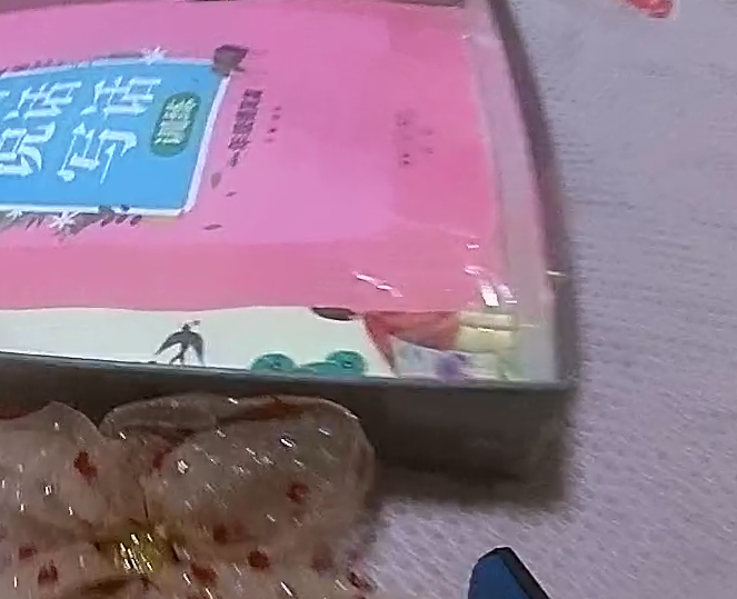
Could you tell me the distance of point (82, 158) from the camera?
0.211 m

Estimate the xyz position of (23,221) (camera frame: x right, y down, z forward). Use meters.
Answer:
(-0.107, -0.027, 0.195)

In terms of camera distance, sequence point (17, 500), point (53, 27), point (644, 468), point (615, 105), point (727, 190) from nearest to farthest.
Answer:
point (17, 500) < point (644, 468) < point (727, 190) < point (615, 105) < point (53, 27)

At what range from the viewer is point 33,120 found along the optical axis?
22.1 cm

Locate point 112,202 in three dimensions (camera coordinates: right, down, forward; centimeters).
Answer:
(-7.8, -3.1, 20.0)

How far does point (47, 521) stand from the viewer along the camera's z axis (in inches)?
4.43

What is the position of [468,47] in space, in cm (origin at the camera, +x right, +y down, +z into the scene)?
(4.5, -10.4, 26.9)

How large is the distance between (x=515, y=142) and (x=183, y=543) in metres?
0.148

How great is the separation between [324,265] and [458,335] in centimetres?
4.2

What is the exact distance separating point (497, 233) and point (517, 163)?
0.022m

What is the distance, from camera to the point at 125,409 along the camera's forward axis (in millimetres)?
126

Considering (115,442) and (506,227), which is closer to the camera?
(115,442)

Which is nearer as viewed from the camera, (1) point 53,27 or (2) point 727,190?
(2) point 727,190

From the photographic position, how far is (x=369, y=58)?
0.258 m

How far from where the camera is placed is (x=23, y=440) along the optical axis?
4.67 inches

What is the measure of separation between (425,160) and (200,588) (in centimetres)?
15.3

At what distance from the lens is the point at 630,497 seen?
6.05 inches

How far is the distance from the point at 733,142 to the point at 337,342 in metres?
0.186

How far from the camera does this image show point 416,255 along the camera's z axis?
0.194 meters

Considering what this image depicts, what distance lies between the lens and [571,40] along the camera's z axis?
0.274 meters

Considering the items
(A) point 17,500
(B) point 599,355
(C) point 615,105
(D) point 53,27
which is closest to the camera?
(A) point 17,500

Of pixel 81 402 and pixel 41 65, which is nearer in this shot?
pixel 81 402
